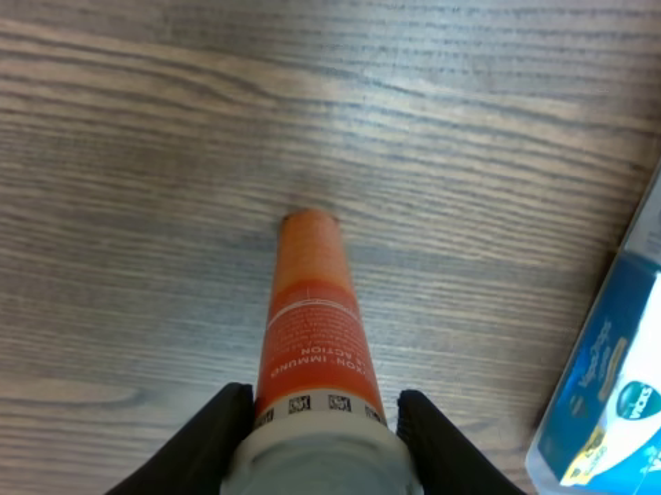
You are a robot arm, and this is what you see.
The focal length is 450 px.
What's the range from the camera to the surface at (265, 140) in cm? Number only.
18.6
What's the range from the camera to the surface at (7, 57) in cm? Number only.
17.0
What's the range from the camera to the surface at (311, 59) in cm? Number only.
17.6
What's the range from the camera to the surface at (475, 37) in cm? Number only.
17.6
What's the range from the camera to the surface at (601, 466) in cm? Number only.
20.7
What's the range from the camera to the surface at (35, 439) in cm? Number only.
23.0
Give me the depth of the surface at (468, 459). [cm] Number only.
6.3
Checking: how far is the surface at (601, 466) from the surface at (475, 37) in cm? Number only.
19.9
